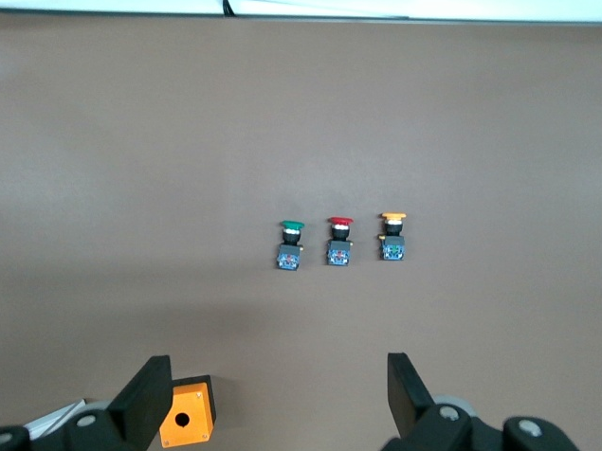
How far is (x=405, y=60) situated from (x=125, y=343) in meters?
0.666

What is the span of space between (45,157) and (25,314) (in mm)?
259

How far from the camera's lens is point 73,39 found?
1.948 ft

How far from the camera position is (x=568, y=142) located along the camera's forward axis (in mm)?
627

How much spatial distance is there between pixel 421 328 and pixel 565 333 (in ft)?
0.851

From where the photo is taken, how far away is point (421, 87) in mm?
616

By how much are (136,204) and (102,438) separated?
0.561m

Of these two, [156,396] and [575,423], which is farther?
[575,423]

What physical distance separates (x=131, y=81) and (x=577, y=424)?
0.969 meters

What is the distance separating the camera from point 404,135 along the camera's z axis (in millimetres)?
616

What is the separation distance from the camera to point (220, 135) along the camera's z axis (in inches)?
23.84

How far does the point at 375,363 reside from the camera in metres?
0.623

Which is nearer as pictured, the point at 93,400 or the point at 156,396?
the point at 156,396

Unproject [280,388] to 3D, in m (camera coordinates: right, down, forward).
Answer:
(-0.035, 0.277, 0.619)

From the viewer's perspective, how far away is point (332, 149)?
613 mm

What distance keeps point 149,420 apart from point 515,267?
657mm

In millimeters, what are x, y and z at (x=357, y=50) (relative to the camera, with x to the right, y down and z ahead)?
(95, -292, 611)

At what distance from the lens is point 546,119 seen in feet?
2.049

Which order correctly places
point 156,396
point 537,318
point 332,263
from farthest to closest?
1. point 537,318
2. point 332,263
3. point 156,396

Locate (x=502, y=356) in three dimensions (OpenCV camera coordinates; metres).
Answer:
(0.353, 0.229, 0.631)

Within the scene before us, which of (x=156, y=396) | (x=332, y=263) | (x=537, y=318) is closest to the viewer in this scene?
(x=156, y=396)

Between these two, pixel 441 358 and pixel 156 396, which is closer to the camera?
pixel 156 396

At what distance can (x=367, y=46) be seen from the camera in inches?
24.06
